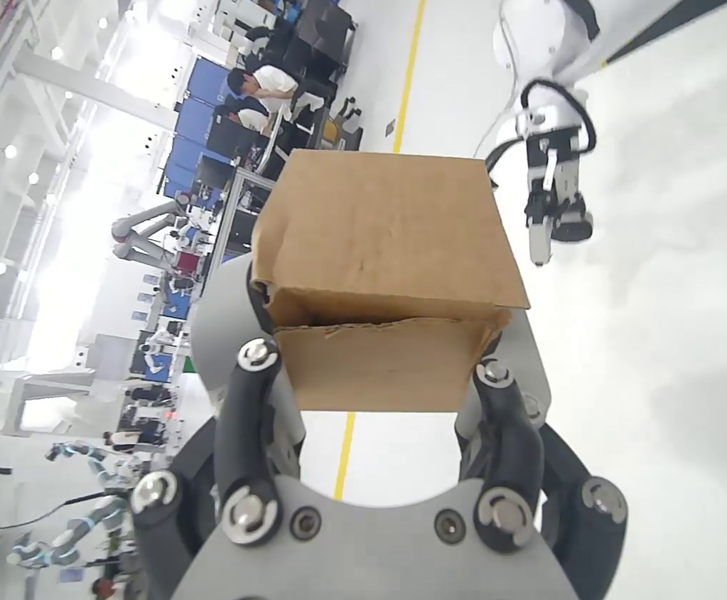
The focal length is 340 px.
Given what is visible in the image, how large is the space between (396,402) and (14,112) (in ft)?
28.01

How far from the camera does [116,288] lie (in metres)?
6.51

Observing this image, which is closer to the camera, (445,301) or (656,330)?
(445,301)

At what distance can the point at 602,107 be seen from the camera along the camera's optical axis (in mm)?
538

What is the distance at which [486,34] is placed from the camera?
1.92 m

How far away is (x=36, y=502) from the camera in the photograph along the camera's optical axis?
3607 mm

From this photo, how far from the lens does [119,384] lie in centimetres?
685.0

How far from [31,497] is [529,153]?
556.5 cm

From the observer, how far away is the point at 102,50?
6034 mm

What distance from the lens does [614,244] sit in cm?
48.4

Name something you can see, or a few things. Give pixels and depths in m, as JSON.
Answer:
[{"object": "carton", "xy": [389, 262], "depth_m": 0.104}]

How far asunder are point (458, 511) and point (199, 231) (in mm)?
4160

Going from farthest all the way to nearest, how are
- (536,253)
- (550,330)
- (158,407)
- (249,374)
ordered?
(158,407) → (550,330) → (536,253) → (249,374)

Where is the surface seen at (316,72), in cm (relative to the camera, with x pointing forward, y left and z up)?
(405.7, 58.5, 280.6)

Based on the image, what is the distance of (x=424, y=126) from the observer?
227.7cm

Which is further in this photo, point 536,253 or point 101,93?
point 101,93

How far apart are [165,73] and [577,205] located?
8.27m

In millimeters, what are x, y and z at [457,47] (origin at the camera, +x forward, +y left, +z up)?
(2151, -628, 1701)
